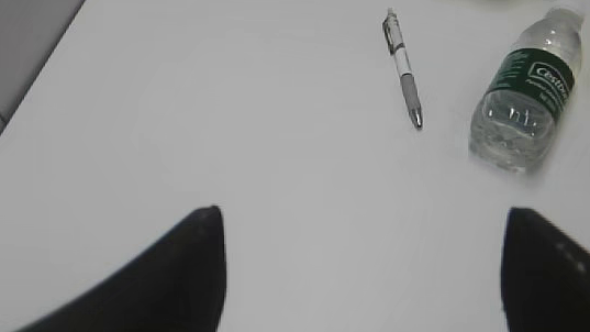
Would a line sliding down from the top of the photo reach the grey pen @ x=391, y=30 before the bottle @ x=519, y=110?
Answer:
Yes
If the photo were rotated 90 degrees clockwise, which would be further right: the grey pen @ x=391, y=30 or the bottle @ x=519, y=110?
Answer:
The grey pen
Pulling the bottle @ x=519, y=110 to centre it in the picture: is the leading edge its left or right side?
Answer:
Left
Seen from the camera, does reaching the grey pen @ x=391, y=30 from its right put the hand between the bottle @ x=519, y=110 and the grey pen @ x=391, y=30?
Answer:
Yes
